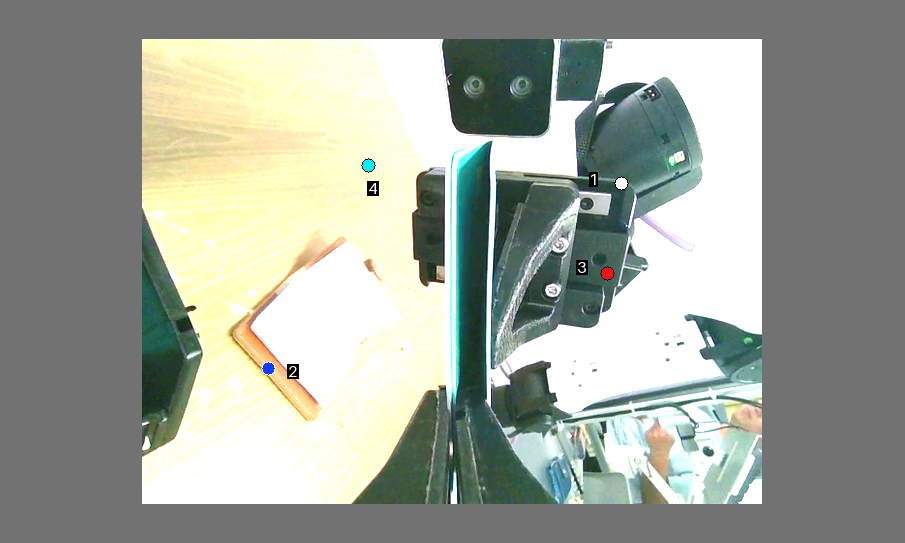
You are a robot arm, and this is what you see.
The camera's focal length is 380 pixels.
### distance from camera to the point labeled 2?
The point labeled 2 is at a depth of 0.301 m.

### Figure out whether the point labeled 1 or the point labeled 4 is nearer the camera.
Looking at the point labeled 4 and the point labeled 1, what sits nearer the lens is the point labeled 1.

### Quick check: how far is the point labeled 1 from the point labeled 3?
A string stretched from the point labeled 1 to the point labeled 3 would measure 0.041 m.

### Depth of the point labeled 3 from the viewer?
The camera sees the point labeled 3 at a depth of 0.176 m.

